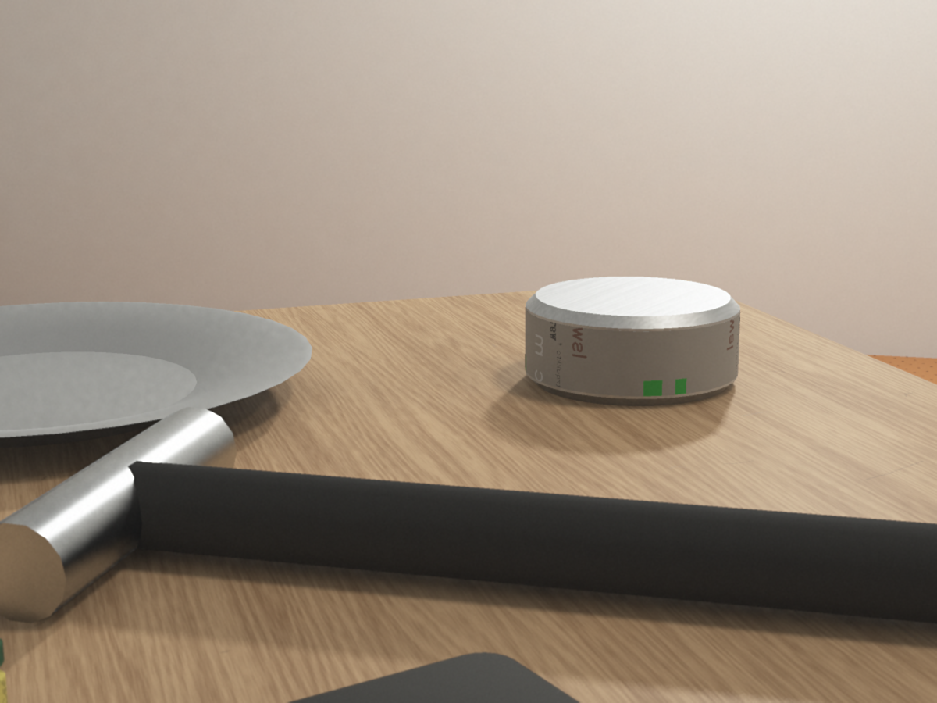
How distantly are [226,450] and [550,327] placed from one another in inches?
6.22

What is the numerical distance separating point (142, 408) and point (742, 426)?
8.66 inches

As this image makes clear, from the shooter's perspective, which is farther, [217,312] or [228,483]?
[217,312]

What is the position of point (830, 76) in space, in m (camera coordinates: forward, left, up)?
(3.427, -0.799, 0.606)

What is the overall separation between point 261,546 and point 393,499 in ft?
0.130

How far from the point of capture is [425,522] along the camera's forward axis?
16.09 inches

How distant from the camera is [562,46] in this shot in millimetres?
3546

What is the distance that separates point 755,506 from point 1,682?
0.253m

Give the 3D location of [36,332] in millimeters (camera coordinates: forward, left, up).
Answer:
(670, 187, 8)

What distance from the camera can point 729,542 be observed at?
0.390m

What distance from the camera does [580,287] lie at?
634 millimetres

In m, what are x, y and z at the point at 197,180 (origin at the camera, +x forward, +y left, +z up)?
(3.825, 0.668, 0.422)

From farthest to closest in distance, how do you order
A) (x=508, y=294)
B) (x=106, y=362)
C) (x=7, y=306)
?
(x=508, y=294), (x=7, y=306), (x=106, y=362)

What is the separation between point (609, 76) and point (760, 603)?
10.592 feet

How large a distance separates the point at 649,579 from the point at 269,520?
103 mm

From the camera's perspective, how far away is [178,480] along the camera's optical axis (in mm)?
429

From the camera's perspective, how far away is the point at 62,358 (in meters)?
0.647

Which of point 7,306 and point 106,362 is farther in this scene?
point 7,306

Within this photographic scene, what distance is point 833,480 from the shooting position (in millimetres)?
502

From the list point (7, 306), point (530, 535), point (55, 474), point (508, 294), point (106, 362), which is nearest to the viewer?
point (530, 535)

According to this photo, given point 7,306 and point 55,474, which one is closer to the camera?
point 55,474

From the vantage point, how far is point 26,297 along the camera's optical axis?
13.152 ft

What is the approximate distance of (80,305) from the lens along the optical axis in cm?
69.6
